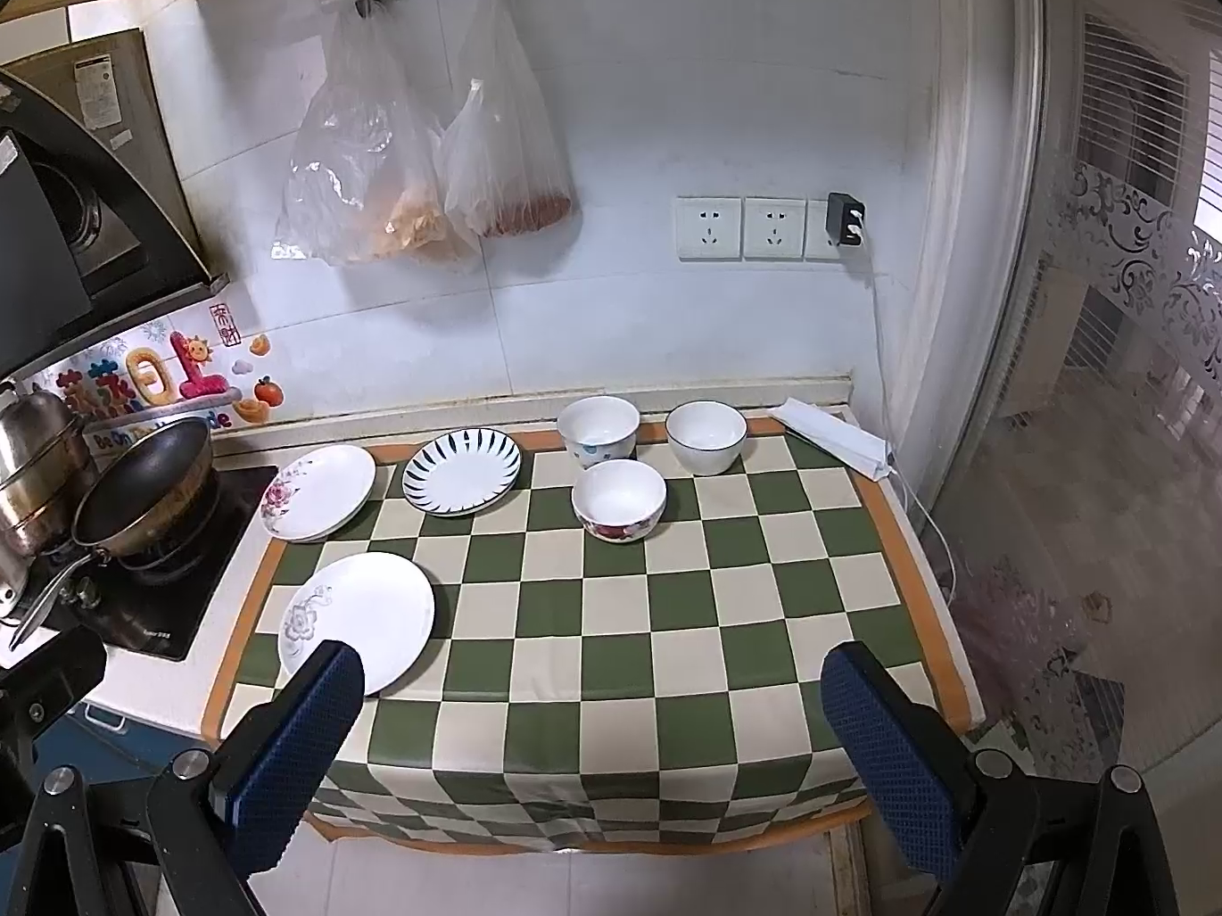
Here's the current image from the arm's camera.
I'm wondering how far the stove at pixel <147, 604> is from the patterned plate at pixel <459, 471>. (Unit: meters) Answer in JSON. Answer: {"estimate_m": 0.593}
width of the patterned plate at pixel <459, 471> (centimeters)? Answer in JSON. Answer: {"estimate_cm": 18.3}
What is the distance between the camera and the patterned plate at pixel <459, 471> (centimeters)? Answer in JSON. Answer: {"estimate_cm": 82.2}
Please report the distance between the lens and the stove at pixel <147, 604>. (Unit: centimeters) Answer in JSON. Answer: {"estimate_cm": 66.7}
